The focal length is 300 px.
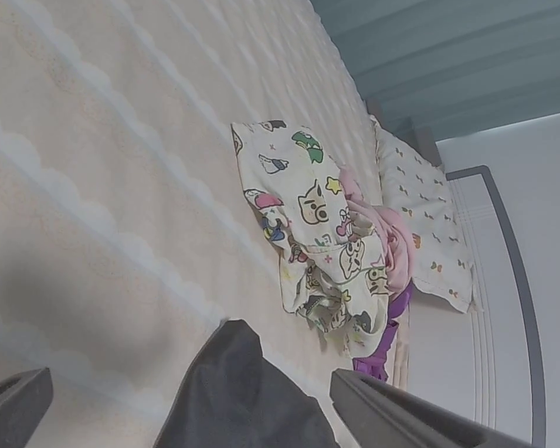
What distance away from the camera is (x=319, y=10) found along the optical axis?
1237mm

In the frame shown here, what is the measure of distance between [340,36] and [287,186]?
1.34 metres

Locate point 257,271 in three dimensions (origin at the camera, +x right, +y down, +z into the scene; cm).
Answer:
(-2.1, 4.5, 28.8)

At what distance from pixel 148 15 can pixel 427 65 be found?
153.4cm

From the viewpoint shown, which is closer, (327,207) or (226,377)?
(226,377)

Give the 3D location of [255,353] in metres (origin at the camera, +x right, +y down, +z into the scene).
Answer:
(-0.016, 0.107, 0.243)

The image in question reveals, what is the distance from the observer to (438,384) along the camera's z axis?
0.87 metres

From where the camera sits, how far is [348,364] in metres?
0.49

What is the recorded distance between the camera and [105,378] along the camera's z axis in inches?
5.30

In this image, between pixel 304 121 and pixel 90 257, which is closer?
pixel 90 257

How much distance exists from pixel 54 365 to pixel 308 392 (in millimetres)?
312

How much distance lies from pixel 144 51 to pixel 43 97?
0.10 meters

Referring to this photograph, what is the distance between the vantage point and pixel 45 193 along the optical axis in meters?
0.12

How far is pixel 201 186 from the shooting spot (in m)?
0.24

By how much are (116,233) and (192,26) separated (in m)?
0.24

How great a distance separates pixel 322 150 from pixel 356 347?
0.788 ft

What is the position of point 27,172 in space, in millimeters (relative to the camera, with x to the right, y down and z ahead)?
(-123, -27, 116)

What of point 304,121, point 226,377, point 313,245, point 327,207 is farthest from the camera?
point 304,121

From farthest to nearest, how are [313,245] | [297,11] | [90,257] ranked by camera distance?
1. [297,11]
2. [313,245]
3. [90,257]

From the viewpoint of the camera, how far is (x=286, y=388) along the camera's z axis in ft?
0.90

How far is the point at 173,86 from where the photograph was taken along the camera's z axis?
0.750ft

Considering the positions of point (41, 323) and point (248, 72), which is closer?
point (41, 323)

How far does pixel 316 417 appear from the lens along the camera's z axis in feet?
1.01
